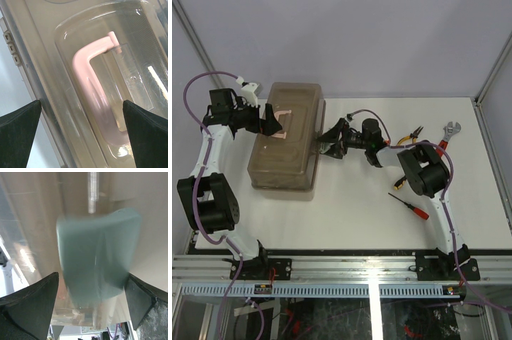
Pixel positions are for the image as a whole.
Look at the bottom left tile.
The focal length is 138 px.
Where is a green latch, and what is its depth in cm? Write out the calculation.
Position in the image: (97, 256)
Opposite edges: (61, 265), (133, 253)
Span in the image = √((133 − 61)² + (265 − 253)²) = 73 px
Real span ≈ 6.2 cm
Depth = focal length × real span / span in the image = 138 × 6.2 / 73 = 11.7 cm
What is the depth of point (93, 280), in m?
0.127
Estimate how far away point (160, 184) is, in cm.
10.0
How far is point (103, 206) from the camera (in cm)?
11.2
